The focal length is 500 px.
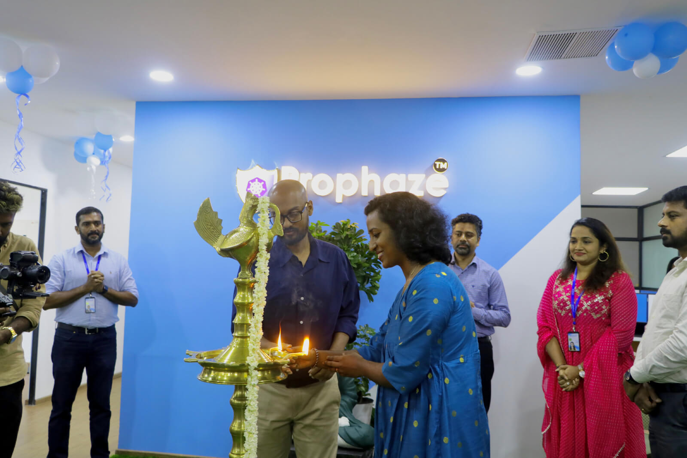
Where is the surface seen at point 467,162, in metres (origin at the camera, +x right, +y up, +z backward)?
(1.10, 0.59, -4.44)

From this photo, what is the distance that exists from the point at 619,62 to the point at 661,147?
3746mm

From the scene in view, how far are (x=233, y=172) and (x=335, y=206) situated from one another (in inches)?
39.7

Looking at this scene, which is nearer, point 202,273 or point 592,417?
point 592,417

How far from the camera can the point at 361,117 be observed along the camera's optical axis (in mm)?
4594

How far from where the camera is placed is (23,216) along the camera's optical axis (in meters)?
5.83

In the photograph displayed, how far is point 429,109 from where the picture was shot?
14.9ft

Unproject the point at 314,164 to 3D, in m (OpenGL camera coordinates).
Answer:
(-0.27, 0.60, -4.61)

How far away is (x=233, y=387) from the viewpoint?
4.24m

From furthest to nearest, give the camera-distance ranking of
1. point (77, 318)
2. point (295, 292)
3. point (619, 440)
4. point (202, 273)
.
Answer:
point (202, 273)
point (77, 318)
point (619, 440)
point (295, 292)

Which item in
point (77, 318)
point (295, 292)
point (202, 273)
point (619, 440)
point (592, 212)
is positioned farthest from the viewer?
point (592, 212)

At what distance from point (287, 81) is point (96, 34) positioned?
1.45 meters

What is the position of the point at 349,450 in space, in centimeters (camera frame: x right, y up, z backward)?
(5, -163, -368)

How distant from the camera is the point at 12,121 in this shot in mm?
5598

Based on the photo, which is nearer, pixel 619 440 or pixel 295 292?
pixel 295 292

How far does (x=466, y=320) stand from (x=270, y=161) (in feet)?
10.7

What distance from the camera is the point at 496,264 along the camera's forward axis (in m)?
4.32

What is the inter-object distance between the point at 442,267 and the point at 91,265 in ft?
11.3

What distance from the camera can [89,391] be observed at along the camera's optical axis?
393cm

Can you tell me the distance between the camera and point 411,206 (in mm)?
1852

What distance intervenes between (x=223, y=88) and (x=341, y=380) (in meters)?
2.69

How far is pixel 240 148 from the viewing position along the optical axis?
4.66m

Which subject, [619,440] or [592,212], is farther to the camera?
[592,212]
